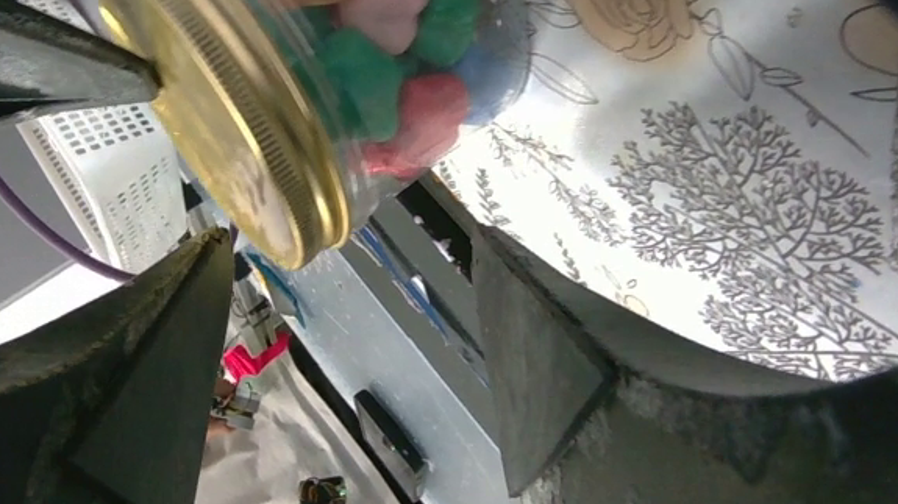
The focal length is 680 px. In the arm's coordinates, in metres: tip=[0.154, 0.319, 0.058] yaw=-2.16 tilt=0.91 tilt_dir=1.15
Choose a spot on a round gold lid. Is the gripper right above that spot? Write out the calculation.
Round gold lid: at (235, 111)
Where the gripper would land: (429, 181)
Error right in the picture ≈ -0.016 m
Error up in the picture ≈ 0.041 m
Picture right, in the arm's axes = (cos(yaw), sin(yaw)) = (cos(-2.16), sin(-2.16)) = (-0.556, -0.831)
Picture up, in the arm's axes = (-sin(yaw), cos(yaw)) = (0.831, -0.556)
Move = error right × picture right + error up × picture up = -0.016 × (-0.556, -0.831) + 0.041 × (0.831, -0.556) = (0.043, -0.010) m
Goal = tip + move = (0.154, 0.319) + (0.043, -0.010) = (0.197, 0.309) m
Length of the move = √(0.043² + (-0.010)²) = 0.044 m
Lined up (within 0.02 m)? 0.044 ≥ 0.02, so no
